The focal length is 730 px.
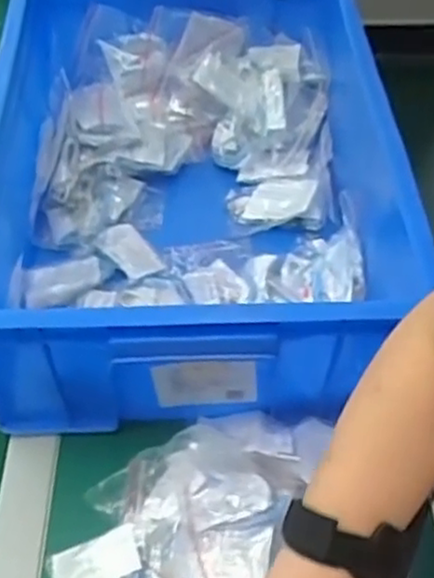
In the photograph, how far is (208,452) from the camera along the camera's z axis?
55.3cm

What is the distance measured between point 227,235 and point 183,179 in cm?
9.0

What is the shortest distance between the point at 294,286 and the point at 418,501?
294mm

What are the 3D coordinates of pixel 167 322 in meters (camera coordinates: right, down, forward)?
(-0.033, 0.022, 0.480)

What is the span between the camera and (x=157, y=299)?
679 mm

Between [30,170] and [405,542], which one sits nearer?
[405,542]

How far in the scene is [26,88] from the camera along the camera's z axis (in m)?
0.697

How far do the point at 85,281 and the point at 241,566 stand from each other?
0.992 ft

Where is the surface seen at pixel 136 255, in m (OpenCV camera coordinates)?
(-0.079, -0.033, 0.705)

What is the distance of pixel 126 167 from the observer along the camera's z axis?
752 mm

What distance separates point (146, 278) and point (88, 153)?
154mm

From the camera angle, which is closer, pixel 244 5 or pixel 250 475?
pixel 250 475

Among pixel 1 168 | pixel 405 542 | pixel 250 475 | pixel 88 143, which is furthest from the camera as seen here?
pixel 88 143

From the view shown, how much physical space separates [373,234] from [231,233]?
0.140 m

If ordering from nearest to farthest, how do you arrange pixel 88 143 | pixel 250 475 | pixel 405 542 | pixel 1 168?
pixel 405 542
pixel 250 475
pixel 1 168
pixel 88 143

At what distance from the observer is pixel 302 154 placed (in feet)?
2.591

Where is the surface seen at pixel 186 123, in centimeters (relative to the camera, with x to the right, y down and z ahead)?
(-3.4, -18.4, 80.8)

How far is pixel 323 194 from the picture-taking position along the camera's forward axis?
725 millimetres

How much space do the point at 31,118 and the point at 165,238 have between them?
0.175 metres

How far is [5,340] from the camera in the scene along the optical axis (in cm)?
49.3

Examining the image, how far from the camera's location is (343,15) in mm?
740

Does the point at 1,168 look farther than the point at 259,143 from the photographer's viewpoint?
No

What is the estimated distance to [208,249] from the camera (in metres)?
0.725
